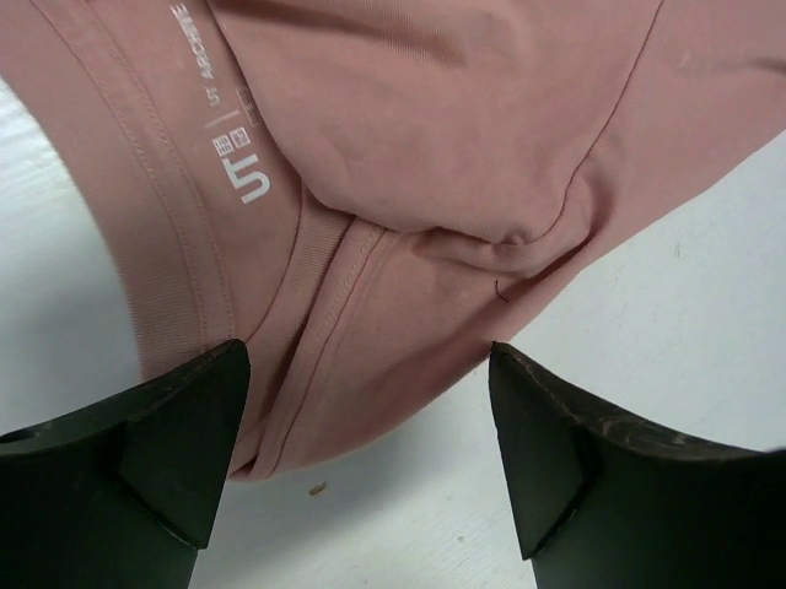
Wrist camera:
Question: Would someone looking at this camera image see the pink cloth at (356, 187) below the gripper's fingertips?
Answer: no

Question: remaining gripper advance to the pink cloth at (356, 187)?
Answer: about 3.1 centimeters

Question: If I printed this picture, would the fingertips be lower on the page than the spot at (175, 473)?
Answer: no

